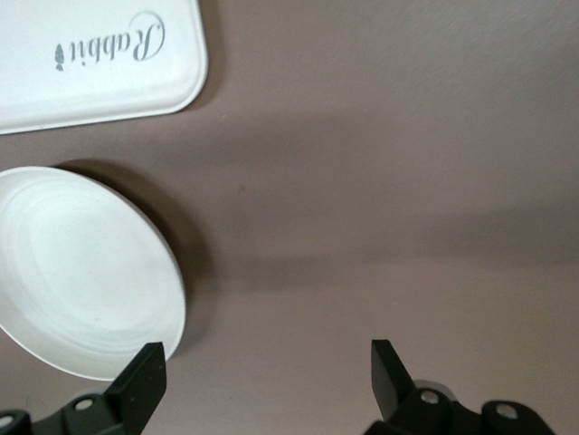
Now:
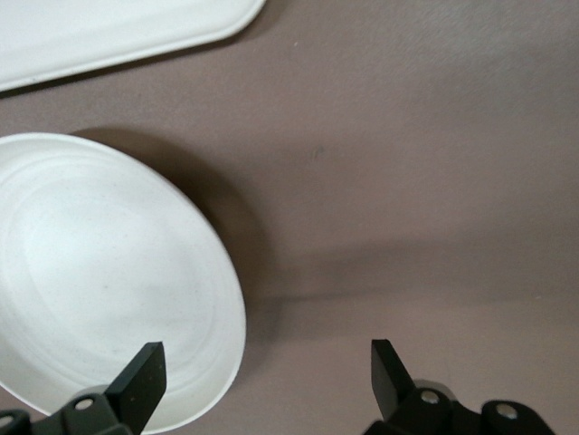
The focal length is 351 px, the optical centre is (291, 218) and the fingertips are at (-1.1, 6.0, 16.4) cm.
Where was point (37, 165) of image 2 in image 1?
[40, 184]
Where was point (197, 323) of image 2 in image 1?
[156, 301]
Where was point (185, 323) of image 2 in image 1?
[148, 300]
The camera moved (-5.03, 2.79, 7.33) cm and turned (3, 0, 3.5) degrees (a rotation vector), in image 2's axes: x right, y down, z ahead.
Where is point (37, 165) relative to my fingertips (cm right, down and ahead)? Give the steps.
Same point in image 1: (40, 184)
Lens distortion: small
Corrected for the turn = (40, 184) rotated by (-3, 0, -3.5) degrees = (40, 218)
Parallax in y = 218 - 165 = 53 px
Pixels from centre = 218 - 218 = 0 px
Depth = (focal length * move down - pixels from centre * move ahead) / parallax = (351 * 2.79 - 0 * 7.33) / 53 = (979.29 - 0) / 53 = 979.29 / 53 = 18.5 cm
Right of the camera ≈ -13.6 cm
Down from the camera ≈ -2.9 cm
From the fingertips = (right, down, depth) - fingertips = (-13.6, -2.9, 18.5) - (-1.1, 6.0, 16.4) = (-12.5, -8.9, 2.1) cm
Between the fingers? no
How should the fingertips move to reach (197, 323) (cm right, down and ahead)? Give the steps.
Same point in image 1: (156, 301)
Lens distortion: small
Corrected for the turn = (156, 301) rotated by (-3, 0, -3.5) degrees = (160, 329)
Parallax in x = 160 - 197 = -37 px
Pixels from centre = 160 - 291 = -131 px
Depth = (focal length * move right - pixels from centre * move ahead) / parallax = (351 * (-5.03) - (-131) * 7.33) / (-37) = (-1765.53 - (-960.23)) / (-37) = -805.3 / (-37) = 21.8 cm
Right of the camera = (x - centre x) * depth / focal length = (197 - 291) * 21.8 / 351 = -5.8 cm
Down from the camera = (y - centre y) * depth / focal length = (323 - 218) * 21.8 / 351 = 6.5 cm
From the fingertips = (right, down, depth) - fingertips = (-5.8, 6.5, 21.8) - (-1.1, 6.0, 16.4) = (-4.7, 0.5, 5.4) cm
Between the fingers? no
